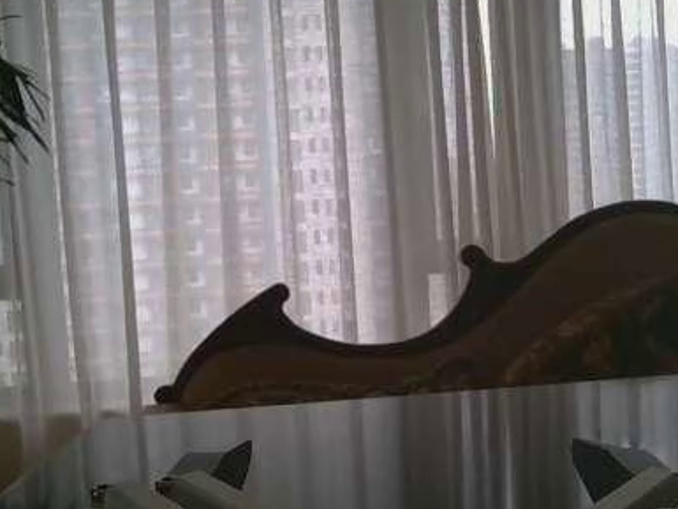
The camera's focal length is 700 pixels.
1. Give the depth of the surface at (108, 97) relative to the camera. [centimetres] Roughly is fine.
245 centimetres
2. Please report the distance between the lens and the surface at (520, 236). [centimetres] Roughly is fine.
255 centimetres
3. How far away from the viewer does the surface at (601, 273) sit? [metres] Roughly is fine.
1.91 metres
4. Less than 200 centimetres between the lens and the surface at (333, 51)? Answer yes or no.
no
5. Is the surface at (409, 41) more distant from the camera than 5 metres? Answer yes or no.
no
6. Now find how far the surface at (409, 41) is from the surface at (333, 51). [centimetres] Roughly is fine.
28 centimetres
